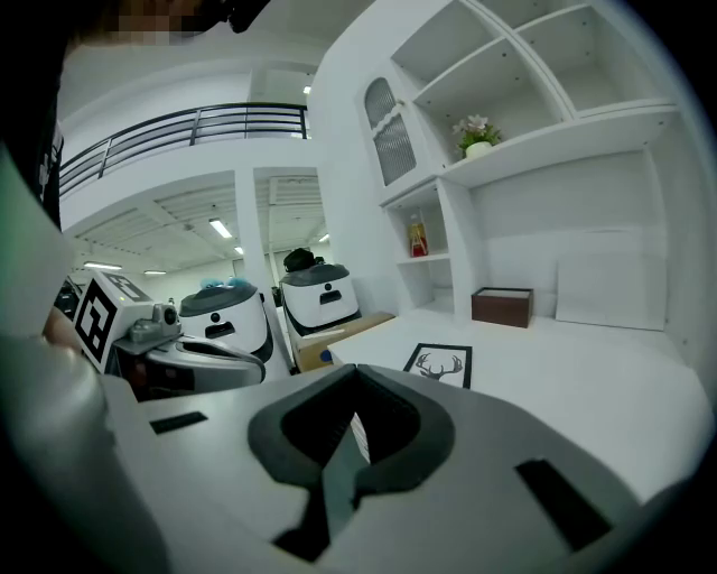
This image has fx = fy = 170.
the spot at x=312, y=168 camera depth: 1.91 meters.
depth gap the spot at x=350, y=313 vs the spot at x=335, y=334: 0.37 meters.
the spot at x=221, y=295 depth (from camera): 0.79 meters.
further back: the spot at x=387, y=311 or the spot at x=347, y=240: The spot at x=347, y=240.
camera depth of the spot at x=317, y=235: 4.08 meters.
